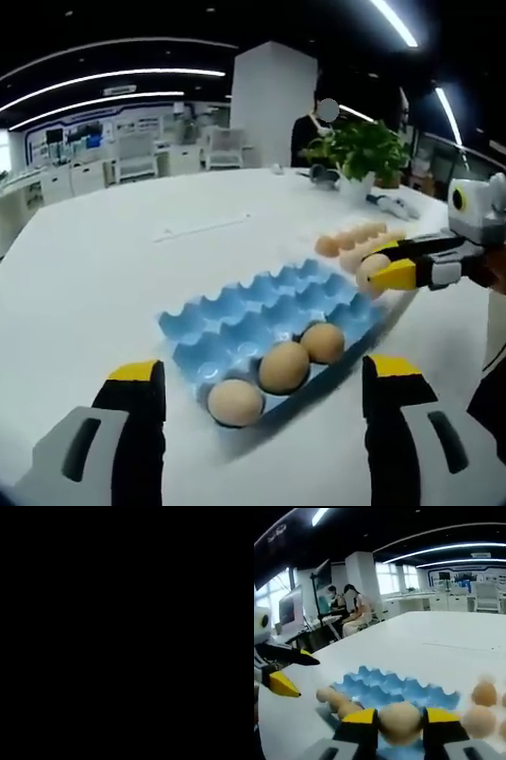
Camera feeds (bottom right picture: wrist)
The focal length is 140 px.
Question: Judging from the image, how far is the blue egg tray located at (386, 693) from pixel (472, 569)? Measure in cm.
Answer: I get 721.8 centimetres.

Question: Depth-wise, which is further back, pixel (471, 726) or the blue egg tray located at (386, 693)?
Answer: The blue egg tray located at (386, 693) is the farther one.

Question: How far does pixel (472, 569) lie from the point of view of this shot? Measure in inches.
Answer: That's 195.8 inches.

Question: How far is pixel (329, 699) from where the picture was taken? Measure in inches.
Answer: Its depth is about 7.9 inches.

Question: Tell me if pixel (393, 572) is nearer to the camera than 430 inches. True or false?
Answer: True

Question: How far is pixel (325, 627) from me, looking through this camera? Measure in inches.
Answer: Depth: 80.3 inches.

